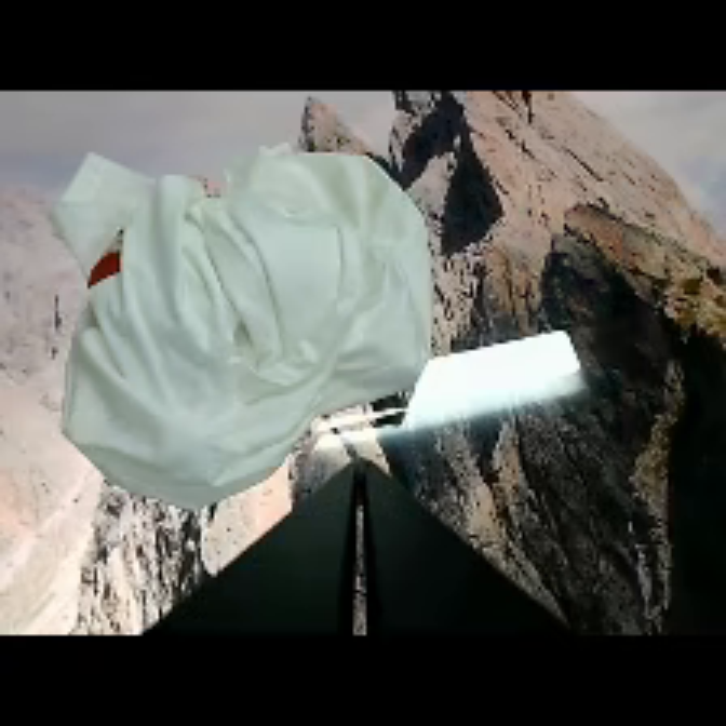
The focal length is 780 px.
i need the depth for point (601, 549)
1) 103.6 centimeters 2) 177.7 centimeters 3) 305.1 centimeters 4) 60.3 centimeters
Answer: 4)
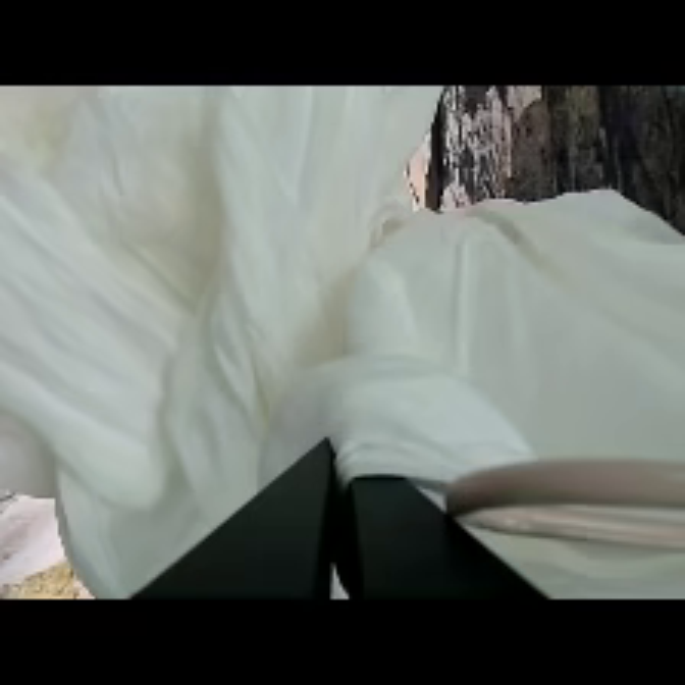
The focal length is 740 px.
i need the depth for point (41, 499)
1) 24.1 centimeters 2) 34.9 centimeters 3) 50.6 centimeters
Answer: 2)
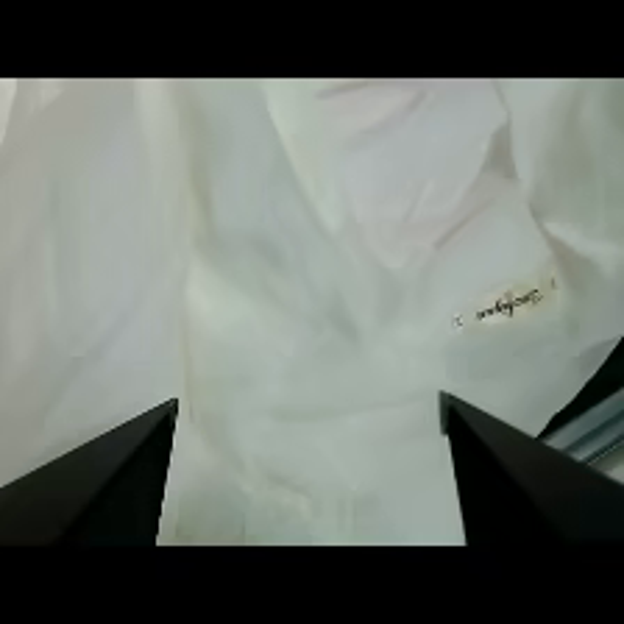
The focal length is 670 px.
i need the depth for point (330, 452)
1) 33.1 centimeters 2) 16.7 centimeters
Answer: 1)
